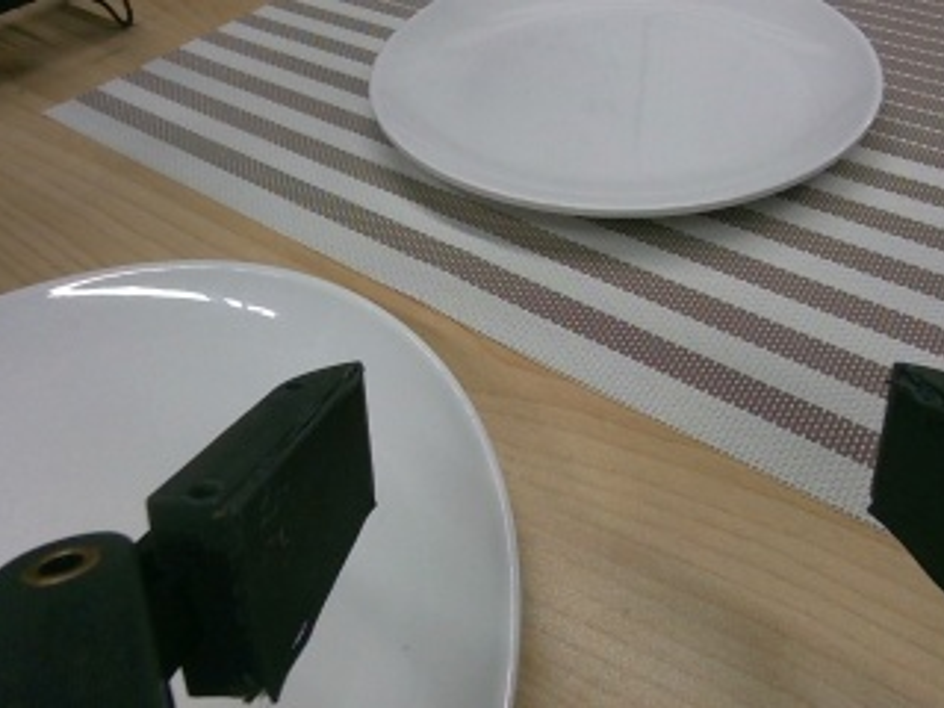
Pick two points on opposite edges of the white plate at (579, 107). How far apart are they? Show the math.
True span ≈ 18.3 cm
Edge pixels: (376, 107), (877, 107)
Apparent span = 877 - 376 = 501 px
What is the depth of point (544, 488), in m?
0.16
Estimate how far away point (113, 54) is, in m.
0.32
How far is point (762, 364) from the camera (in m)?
0.18
